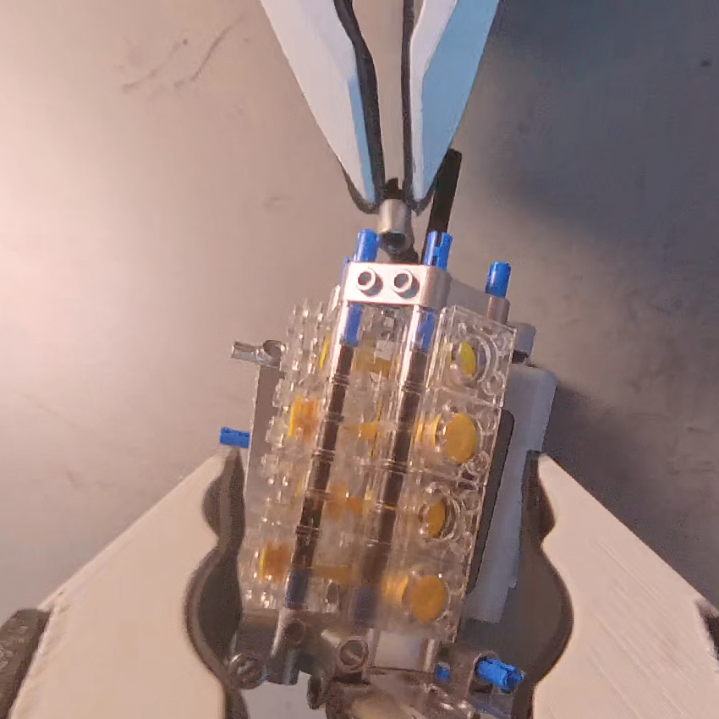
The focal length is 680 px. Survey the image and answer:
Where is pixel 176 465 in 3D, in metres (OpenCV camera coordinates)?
(-0.057, 0.036, 0.214)

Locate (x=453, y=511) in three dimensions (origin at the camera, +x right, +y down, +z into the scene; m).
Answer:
(0.019, 0.032, 0.132)

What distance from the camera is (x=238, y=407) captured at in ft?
0.714

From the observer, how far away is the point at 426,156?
158mm

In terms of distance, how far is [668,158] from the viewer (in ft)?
0.741

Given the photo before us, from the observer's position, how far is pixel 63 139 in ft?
0.842

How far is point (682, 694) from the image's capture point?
0.071m

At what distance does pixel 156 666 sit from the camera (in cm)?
7.8

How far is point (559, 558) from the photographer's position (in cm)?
9.7

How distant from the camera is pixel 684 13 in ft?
0.790

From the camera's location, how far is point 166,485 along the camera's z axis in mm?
213
